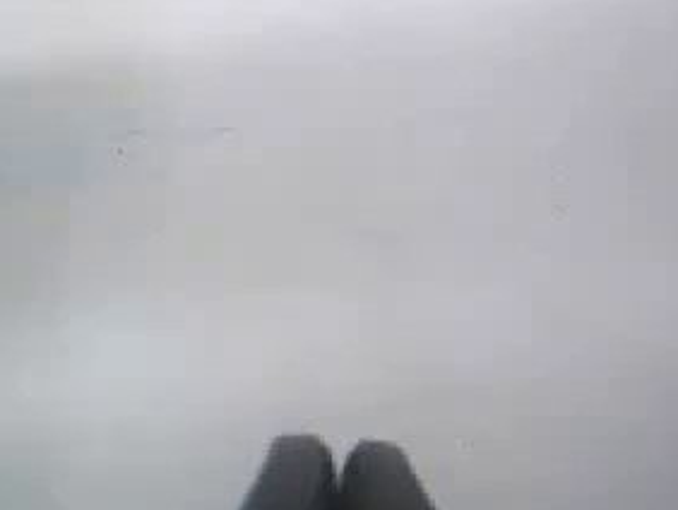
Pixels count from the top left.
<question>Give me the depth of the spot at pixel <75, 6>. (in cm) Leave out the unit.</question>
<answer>55.8</answer>
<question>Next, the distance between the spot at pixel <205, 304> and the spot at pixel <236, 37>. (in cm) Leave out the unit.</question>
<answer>18.2</answer>
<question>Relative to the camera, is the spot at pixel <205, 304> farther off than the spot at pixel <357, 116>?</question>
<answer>no</answer>
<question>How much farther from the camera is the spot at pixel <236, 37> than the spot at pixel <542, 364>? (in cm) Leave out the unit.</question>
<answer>17.3</answer>
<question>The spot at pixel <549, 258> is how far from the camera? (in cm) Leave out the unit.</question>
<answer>38.7</answer>
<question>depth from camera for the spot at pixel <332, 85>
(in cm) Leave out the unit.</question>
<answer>48.5</answer>
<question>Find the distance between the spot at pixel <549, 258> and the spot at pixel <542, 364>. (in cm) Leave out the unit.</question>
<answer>5.0</answer>
